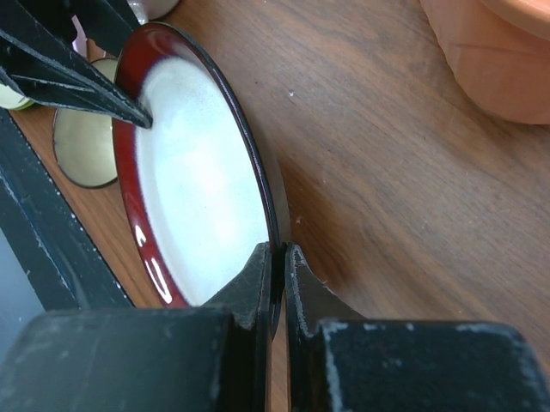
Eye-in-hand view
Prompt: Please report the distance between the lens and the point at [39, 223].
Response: 44.0 centimetres

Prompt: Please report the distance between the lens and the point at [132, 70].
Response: 20.9 centimetres

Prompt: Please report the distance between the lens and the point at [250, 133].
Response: 12.5 centimetres

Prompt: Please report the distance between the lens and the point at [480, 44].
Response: 17.2 centimetres

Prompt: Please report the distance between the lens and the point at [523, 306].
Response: 24.5 centimetres

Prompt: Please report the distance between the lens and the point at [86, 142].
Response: 36.9 centimetres

